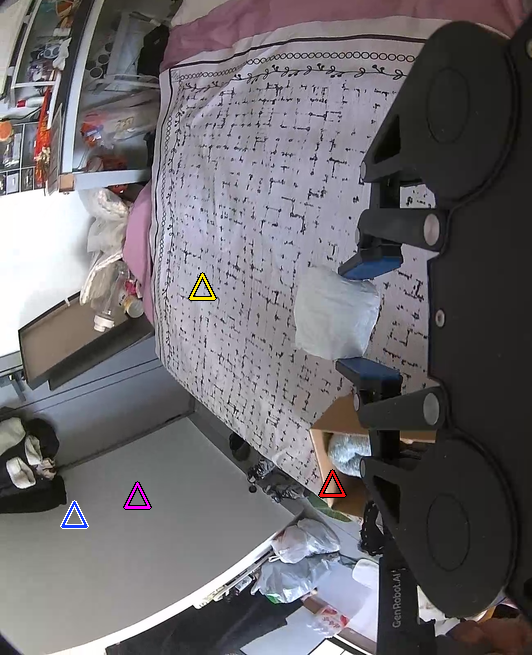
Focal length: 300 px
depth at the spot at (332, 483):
373 mm
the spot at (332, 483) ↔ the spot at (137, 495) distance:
1337 mm
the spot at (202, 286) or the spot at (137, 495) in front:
the spot at (202, 286)
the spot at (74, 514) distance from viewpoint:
1021 mm
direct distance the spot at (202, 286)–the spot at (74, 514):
1370 mm
